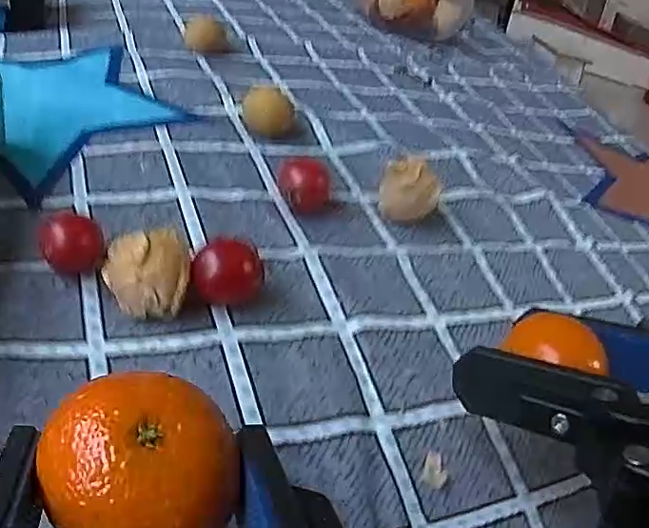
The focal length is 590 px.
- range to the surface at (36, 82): 284 millimetres
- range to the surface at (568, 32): 2471 millimetres
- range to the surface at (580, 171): 385 millimetres
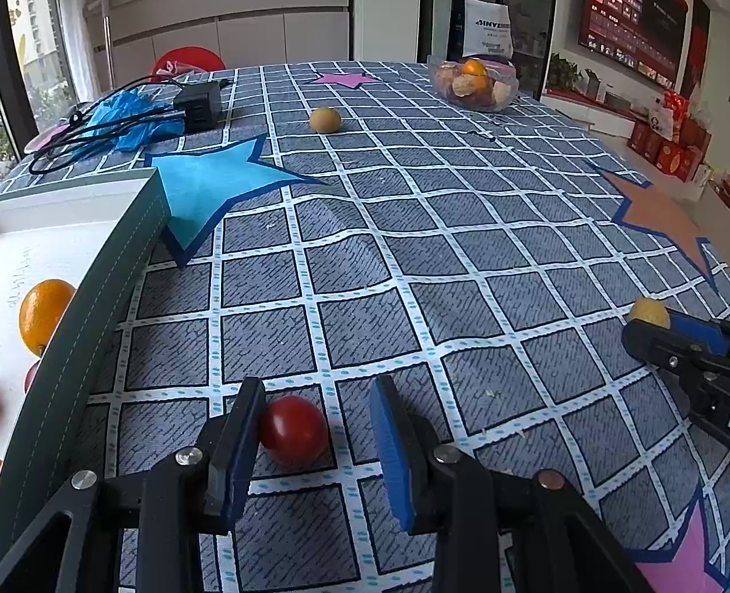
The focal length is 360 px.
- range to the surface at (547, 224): 219 millimetres
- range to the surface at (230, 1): 1011 millimetres
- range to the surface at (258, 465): 106 millimetres
